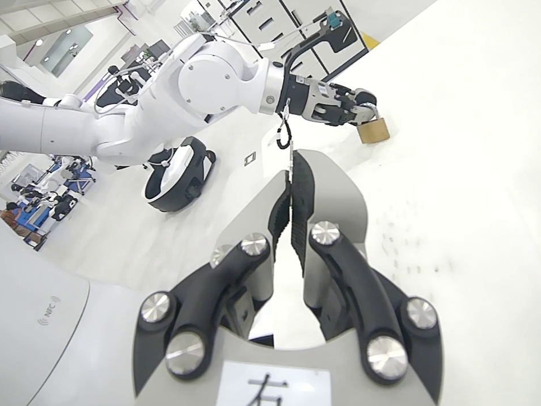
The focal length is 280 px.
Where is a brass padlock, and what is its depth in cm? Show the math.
Location: (372, 131)
Opposite edges: (357, 127), (383, 119)
Apparent size = √((383 − 357)² + (127 − 119)²) = 27 px
Real size ≈ 4.1 cm
Distance from the camera = focal length × real size / apparent size = 280 × 4.1 / 27 = 42.5 cm
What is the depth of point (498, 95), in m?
0.354
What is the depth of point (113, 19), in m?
5.308
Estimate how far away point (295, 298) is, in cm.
35.6
